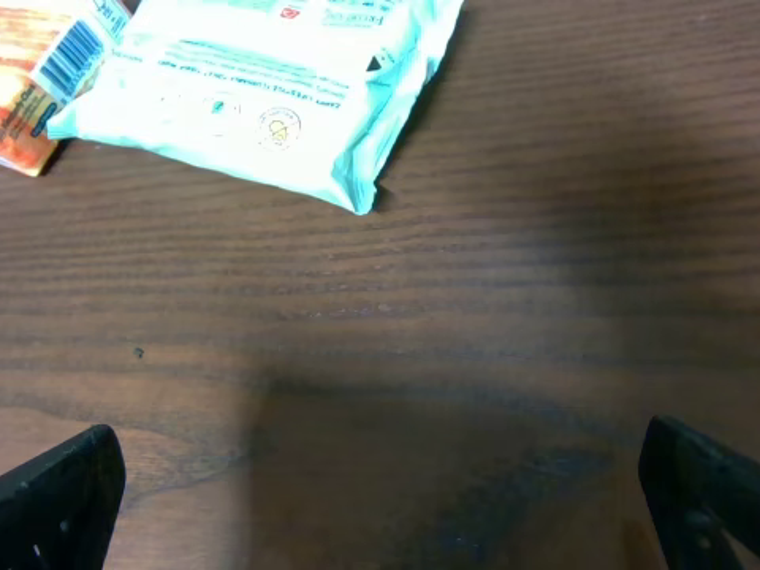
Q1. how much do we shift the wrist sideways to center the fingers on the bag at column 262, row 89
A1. Left by 3.2 cm.

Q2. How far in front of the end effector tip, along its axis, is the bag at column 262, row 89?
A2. 7.8 cm.

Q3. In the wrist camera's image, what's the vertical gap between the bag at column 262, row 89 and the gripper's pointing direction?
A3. Up by 6.1 cm.

